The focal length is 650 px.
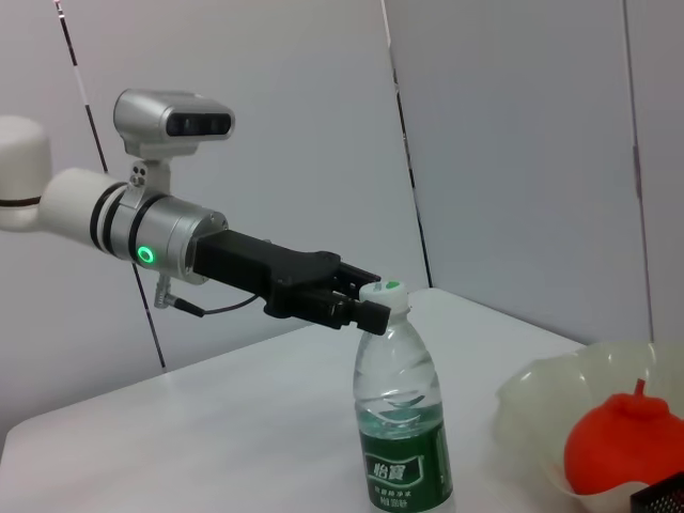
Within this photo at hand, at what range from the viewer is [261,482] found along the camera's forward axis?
555mm

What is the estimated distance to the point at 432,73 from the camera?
806 mm

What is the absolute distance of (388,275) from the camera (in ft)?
3.105

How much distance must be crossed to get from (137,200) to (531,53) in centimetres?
40.7

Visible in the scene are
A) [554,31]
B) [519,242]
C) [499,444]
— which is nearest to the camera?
[499,444]

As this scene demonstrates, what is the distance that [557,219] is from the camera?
0.675m

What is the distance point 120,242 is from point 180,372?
1.372 feet

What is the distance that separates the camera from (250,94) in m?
0.829

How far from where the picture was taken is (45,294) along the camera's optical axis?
0.801m

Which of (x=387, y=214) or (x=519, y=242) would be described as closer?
(x=519, y=242)

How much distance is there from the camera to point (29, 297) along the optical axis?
0.796m

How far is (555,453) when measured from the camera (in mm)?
494

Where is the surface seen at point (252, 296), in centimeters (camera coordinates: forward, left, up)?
(85.2, 12.7, -5.1)

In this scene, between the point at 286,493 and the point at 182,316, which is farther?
the point at 182,316

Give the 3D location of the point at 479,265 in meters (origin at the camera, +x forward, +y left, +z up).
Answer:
(0.836, -0.168, -0.010)

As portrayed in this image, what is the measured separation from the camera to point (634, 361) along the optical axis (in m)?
0.545

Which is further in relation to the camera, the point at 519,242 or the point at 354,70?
the point at 354,70

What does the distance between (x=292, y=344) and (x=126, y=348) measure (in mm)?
214

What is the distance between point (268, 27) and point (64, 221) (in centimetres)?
45.1

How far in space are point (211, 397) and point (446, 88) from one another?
0.460 metres

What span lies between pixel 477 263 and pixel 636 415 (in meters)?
0.424

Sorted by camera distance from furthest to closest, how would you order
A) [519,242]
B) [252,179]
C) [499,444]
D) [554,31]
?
[252,179], [519,242], [554,31], [499,444]

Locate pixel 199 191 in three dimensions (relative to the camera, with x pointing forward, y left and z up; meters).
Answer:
(0.834, 0.193, 0.085)
